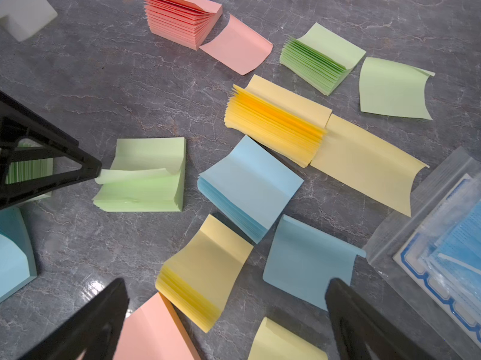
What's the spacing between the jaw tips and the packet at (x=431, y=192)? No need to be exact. The gap is 10 inches.
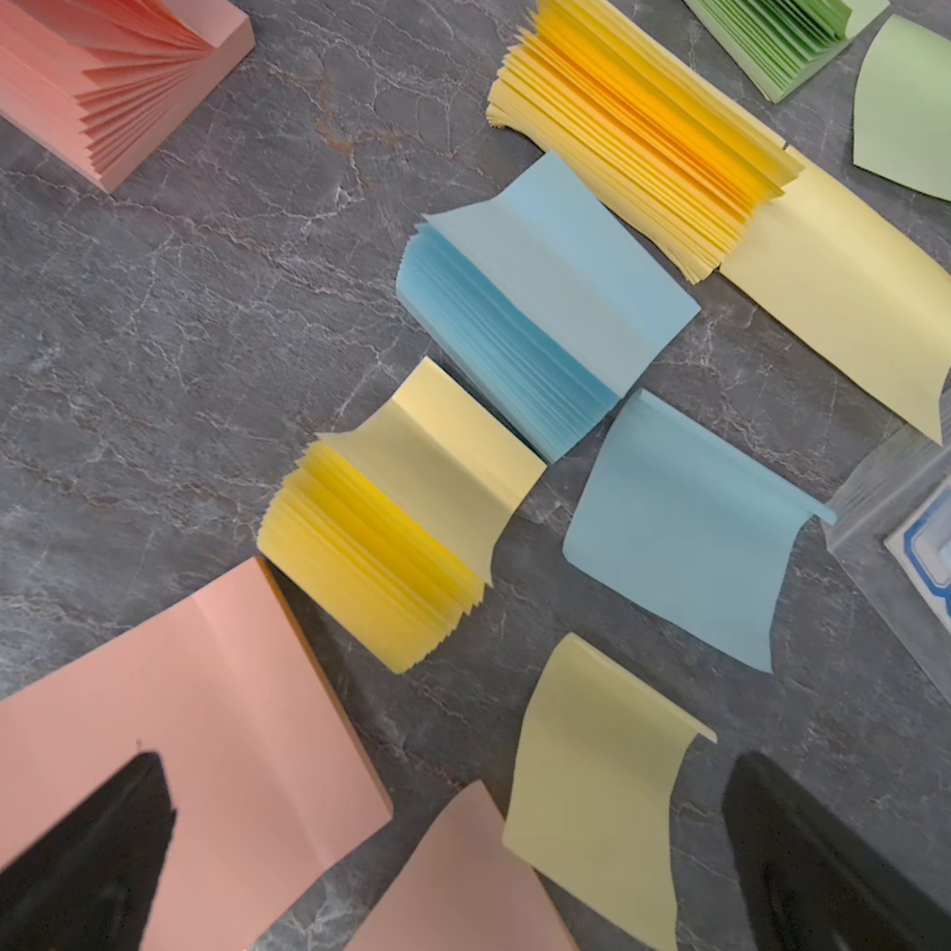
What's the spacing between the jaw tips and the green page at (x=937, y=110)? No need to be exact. The gap is 14 inches.
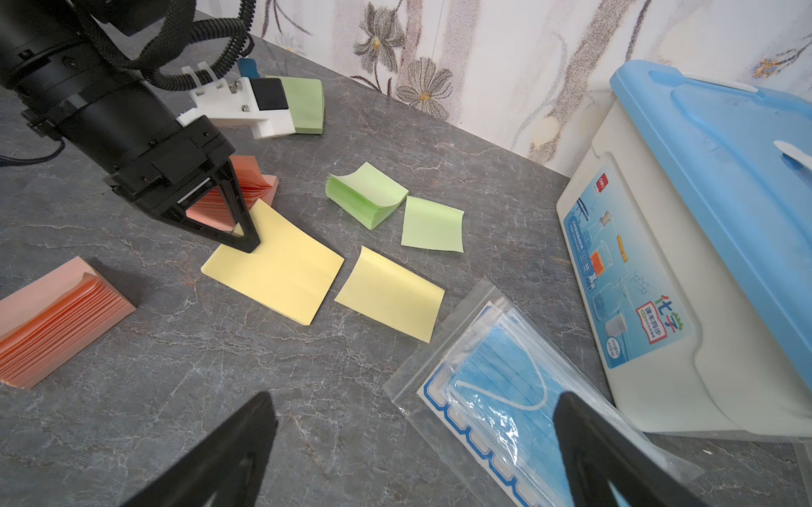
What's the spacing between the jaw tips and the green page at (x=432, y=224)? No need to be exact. The gap is 12 inches.
